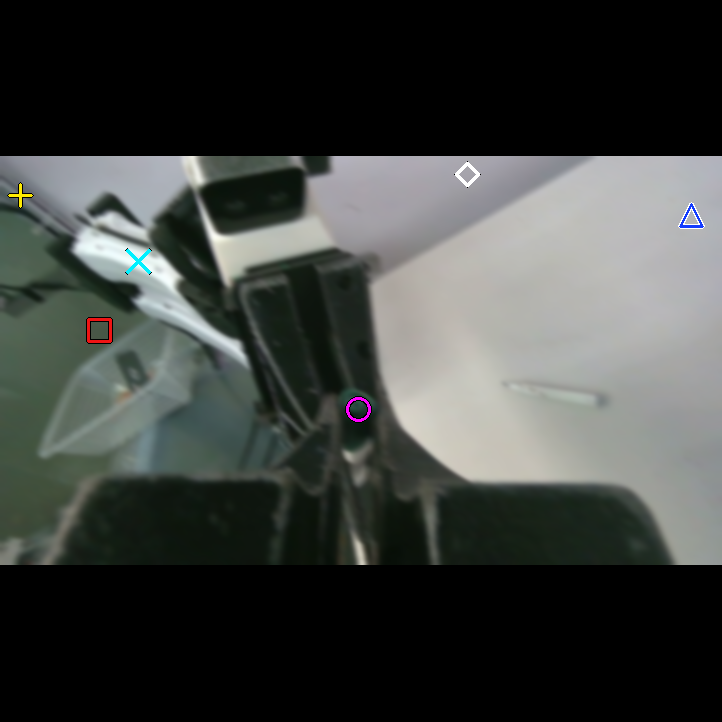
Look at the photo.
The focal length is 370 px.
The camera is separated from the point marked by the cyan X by 14.3 inches.
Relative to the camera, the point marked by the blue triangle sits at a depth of 18.4 inches.
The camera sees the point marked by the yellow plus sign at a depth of 21.5 inches.
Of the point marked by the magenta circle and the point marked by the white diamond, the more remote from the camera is the point marked by the white diamond.
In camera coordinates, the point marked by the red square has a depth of 39.3 inches.
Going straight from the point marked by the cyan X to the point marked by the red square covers 32.0 inches.
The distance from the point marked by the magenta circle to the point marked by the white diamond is 27.0 inches.
